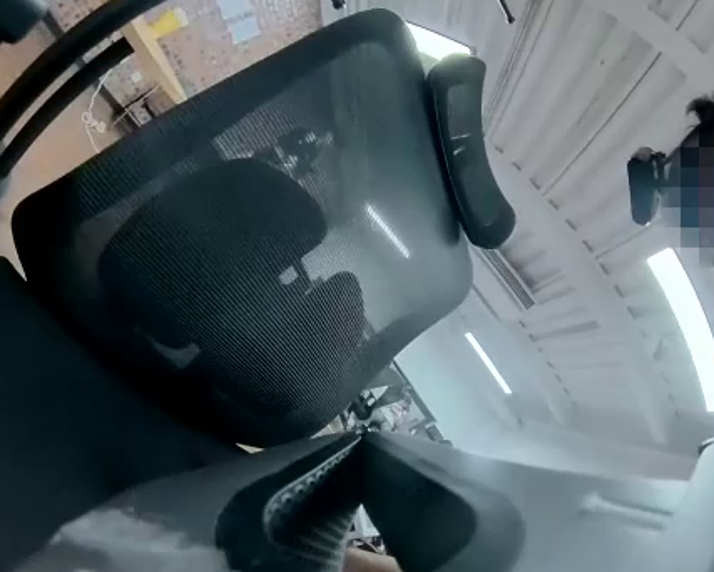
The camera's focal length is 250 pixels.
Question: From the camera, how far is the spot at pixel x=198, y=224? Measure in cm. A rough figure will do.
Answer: Around 19 cm.

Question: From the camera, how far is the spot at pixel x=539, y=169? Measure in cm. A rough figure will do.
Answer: Around 177 cm.

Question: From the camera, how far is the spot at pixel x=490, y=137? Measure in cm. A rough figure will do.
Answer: Around 201 cm.

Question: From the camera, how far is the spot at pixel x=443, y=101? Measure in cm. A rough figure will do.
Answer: Around 32 cm.

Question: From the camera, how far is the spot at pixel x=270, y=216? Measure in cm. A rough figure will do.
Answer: Around 24 cm.

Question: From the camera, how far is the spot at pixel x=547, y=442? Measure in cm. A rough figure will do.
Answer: Around 280 cm.

